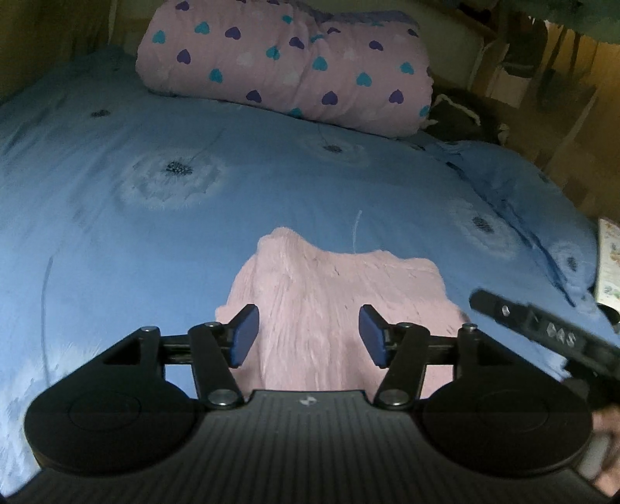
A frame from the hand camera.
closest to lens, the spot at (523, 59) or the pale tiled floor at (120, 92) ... No pale tiled floor visible.
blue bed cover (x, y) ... (155, 233)
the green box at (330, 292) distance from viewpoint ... Not in frame.
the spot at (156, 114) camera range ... 23 in.
